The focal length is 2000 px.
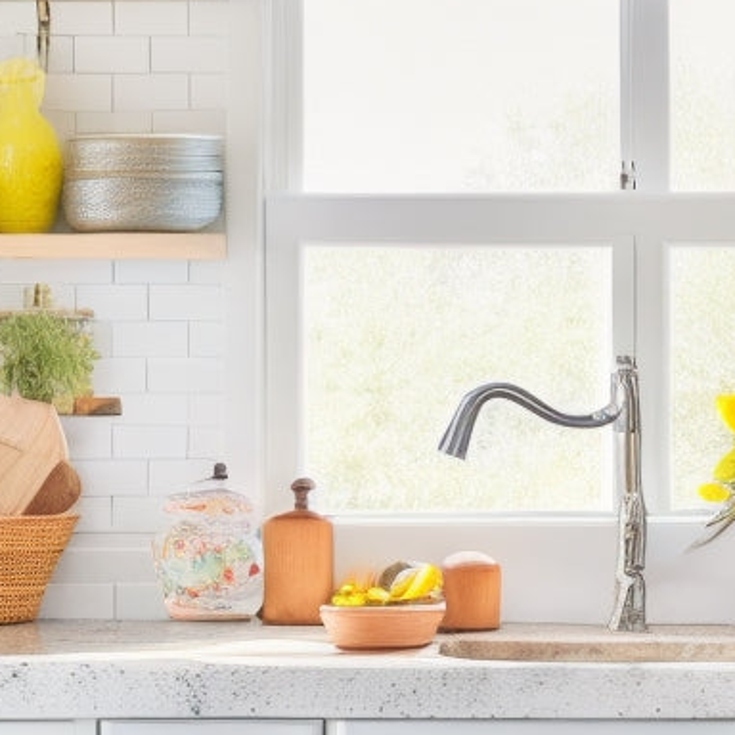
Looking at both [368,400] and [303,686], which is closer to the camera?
[303,686]

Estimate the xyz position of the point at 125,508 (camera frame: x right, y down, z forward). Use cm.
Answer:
(-49, 29, 407)

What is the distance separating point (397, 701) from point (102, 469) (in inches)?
42.0

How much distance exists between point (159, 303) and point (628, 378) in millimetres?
959

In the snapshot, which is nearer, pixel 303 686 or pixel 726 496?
pixel 303 686

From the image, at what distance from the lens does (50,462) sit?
400 centimetres

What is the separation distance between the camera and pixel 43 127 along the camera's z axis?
4000 mm

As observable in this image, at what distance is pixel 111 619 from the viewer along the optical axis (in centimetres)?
405

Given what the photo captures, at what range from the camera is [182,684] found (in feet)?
10.7

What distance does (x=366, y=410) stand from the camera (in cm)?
411

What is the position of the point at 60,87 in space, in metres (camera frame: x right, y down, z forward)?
(-0.63, -0.57, 4.13)

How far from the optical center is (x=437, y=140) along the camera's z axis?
4.15m

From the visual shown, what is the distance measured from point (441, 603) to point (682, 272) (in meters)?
0.94

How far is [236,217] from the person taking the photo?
4070 mm

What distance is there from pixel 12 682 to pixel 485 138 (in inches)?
61.2

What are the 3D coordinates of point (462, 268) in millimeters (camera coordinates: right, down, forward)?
(195, -203, 4126)

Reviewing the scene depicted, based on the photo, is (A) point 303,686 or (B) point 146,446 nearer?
(A) point 303,686

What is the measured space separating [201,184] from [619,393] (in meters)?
0.92

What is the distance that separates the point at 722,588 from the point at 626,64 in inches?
43.0

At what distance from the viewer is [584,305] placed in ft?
13.5

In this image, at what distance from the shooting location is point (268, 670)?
10.7ft
